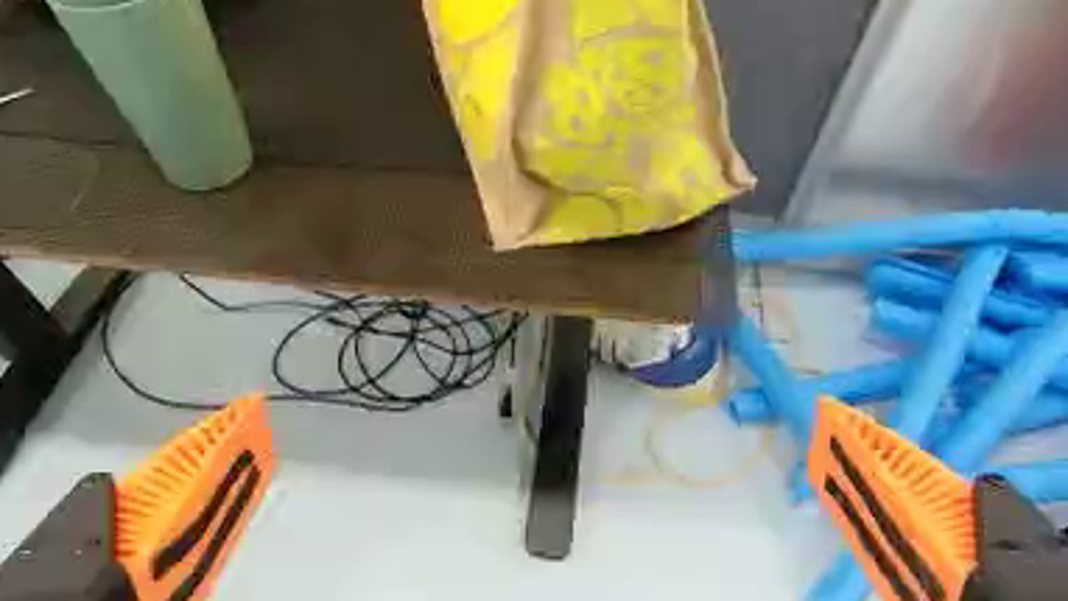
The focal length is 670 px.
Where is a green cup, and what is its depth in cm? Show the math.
Location: (177, 116)
Edge pixels: (110, 95), (210, 29)
Size in pixels = sqrt((210 - 110)^2 + (95 - 29)^2) = 120 px
Real size ≈ 8.0 cm
Depth = focal length * real size / size in pixels = 670 * 8.0 / 120 = 44.7 cm
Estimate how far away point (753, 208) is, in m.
1.255
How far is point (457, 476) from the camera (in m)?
1.058
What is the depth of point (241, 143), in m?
0.533
